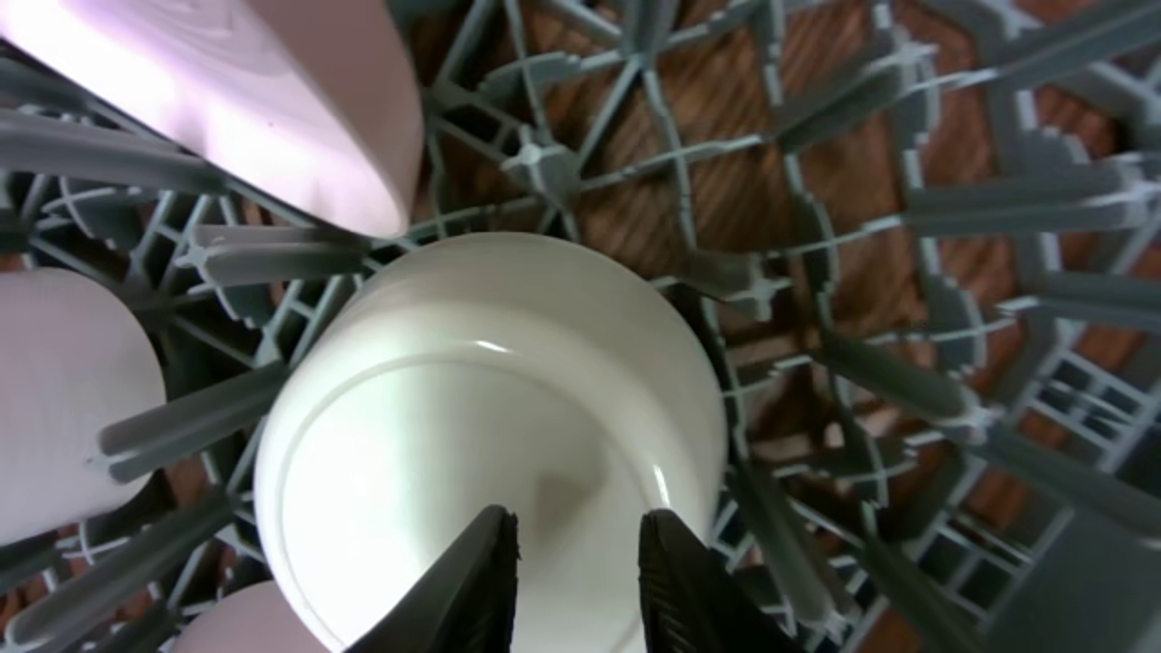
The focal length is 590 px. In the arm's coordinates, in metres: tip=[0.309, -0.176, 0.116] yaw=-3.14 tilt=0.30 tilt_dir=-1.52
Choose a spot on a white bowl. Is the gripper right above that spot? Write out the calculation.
White bowl: at (82, 381)
Going straight down, the gripper lands at: (576, 487)
Error right in the picture ~ -0.126 m
Error up in the picture ~ 0.012 m
Picture right, in the arm's axes = (cos(yaw), sin(yaw)) = (cos(-3.14), sin(-3.14)) = (-1.000, -0.002)
Picture up, in the arm's axes = (-sin(yaw), cos(yaw)) = (0.002, -1.000)
Move = error right * picture right + error up * picture up = -0.126 * (-1.000, -0.002) + 0.012 * (0.002, -1.000) = (0.126, -0.012) m
New position = tip + move = (0.309, -0.176) + (0.126, -0.012) = (0.435, -0.188) m
Length of the move = sqrt(0.126**2 + (-0.012)**2) = 0.127 m
Lined up (within 0.02 m)? 0.127 >= 0.02, so no
